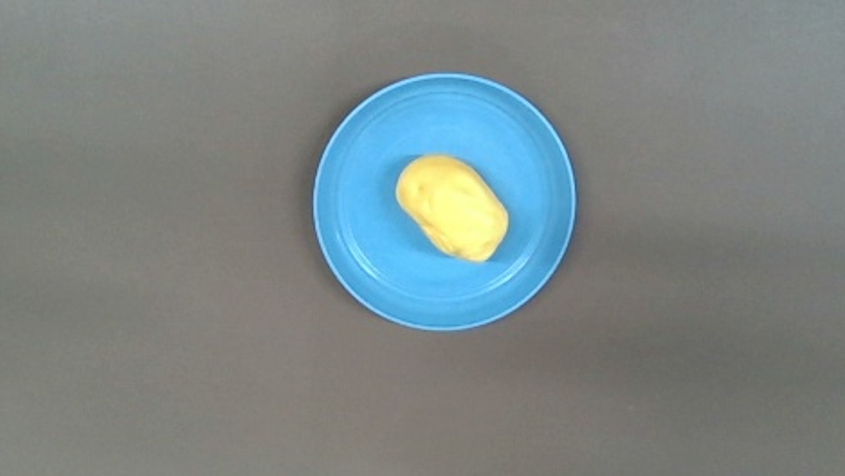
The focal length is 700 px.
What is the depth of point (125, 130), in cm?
53.7
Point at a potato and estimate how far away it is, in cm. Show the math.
Location: (442, 193)
Endpoints: (413, 160), (493, 251)
Size in pixels = √((493 - 413)² + (251 - 160)²) = 121 px
Physical size ≈ 8.8 cm
Distance from the camera = focal length × physical size / size in pixels = 700 × 8.8 / 121 = 50.9 cm
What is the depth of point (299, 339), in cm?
58.2
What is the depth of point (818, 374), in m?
0.591
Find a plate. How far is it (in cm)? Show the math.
Location: (471, 118)
Endpoints: (314, 201), (575, 201)
Size in pixels = 575 - 314 = 261 px
Physical size ≈ 19.9 cm
Distance from the camera = focal length × physical size / size in pixels = 700 × 19.9 / 261 = 53.4 cm
